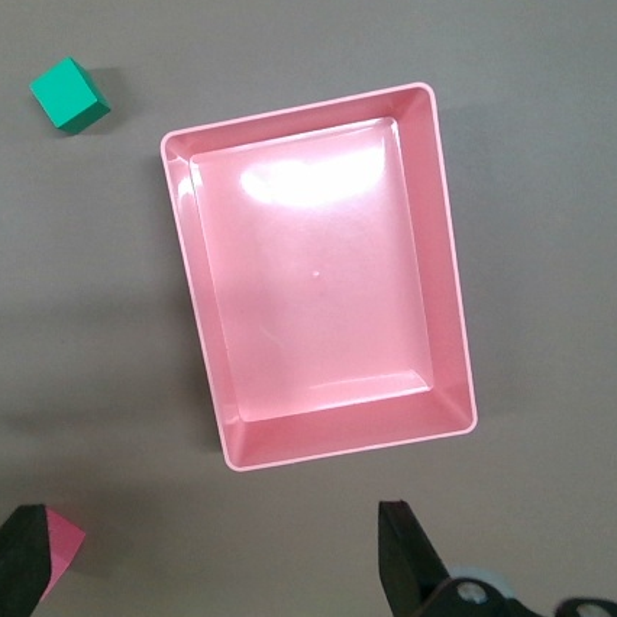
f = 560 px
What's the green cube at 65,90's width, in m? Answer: 0.052
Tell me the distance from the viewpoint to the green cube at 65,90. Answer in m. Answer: 0.535
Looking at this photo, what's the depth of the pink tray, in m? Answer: 0.592
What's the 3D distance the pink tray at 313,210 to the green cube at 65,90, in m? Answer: 0.272
